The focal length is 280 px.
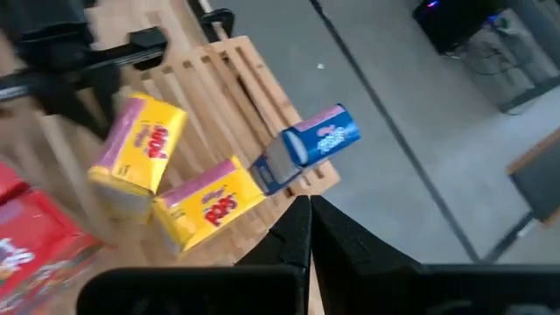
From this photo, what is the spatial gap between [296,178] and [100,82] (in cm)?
19.8

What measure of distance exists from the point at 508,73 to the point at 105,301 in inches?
127.23

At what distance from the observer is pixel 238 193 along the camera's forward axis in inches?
8.01

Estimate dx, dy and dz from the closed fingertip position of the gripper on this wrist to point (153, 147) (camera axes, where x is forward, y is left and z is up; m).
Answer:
(0.092, 0.105, 0.026)

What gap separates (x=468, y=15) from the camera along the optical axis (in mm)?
2214

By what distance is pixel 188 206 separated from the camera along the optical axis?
0.187 meters

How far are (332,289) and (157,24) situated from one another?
0.641m

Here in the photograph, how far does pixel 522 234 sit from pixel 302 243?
2.601 m

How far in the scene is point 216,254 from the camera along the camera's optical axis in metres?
0.299

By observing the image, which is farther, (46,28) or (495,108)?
(495,108)

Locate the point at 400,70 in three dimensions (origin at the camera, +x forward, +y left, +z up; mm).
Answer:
(2168, -879, 677)

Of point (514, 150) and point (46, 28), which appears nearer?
point (46, 28)

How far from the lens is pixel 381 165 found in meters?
1.758

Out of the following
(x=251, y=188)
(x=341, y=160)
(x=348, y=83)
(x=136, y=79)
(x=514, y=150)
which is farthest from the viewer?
(x=514, y=150)

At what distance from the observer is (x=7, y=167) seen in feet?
0.538

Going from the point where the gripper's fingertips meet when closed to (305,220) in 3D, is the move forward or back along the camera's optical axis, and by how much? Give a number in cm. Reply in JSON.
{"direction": "back", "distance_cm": 2.8}

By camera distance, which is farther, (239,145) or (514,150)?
(514,150)

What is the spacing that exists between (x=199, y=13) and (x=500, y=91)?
2882 mm

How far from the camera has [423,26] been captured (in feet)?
8.287

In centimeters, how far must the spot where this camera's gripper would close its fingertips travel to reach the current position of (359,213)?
154.5

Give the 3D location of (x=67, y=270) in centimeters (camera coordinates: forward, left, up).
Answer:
(20.0, 15.5, -8.0)

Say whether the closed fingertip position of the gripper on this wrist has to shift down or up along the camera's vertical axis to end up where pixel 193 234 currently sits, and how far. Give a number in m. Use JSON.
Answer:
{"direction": "down", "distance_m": 0.031}

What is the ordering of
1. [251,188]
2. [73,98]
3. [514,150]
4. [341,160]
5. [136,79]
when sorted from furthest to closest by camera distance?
[514,150], [341,160], [136,79], [73,98], [251,188]

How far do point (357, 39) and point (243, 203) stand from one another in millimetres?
2208

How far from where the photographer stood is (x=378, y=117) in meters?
1.900

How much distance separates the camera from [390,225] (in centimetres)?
161.9

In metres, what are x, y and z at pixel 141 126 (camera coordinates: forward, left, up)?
(0.203, 0.104, 0.023)
